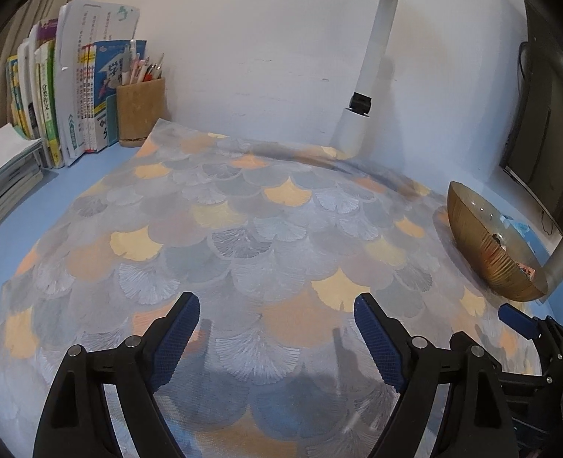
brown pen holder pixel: (140, 112)
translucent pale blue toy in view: No
